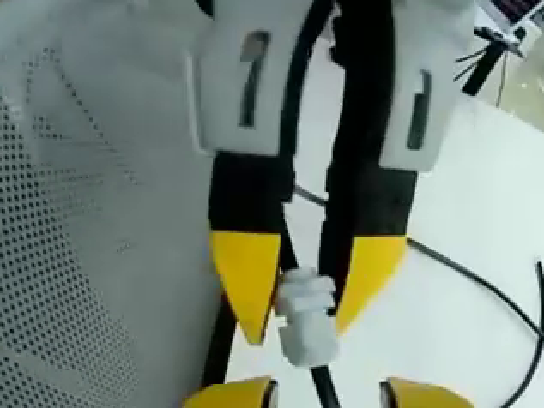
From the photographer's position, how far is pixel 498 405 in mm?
248

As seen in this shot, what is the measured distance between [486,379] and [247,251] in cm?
29.8

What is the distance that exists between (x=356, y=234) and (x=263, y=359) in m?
0.18

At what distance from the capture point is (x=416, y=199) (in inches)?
15.16

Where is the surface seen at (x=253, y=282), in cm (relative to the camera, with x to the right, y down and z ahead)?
(-0.6, 2.3, 10.6)

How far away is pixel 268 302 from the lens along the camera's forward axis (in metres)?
0.11

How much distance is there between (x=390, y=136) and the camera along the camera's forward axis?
10.5 centimetres

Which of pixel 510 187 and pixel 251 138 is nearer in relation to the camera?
pixel 251 138

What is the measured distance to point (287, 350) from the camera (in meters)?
0.10

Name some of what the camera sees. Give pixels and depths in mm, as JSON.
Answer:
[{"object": "gland", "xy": [308, 314], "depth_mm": 104}]

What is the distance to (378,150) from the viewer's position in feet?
0.35

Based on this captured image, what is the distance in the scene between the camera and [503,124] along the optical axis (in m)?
0.56

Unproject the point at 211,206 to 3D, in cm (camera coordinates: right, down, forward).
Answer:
(-1.7, 0.1, 9.9)

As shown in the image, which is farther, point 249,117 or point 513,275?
point 513,275

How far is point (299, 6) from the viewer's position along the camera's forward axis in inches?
3.43

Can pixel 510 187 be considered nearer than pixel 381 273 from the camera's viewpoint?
No

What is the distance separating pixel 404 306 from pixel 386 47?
10.29 inches

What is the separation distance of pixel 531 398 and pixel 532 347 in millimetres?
61
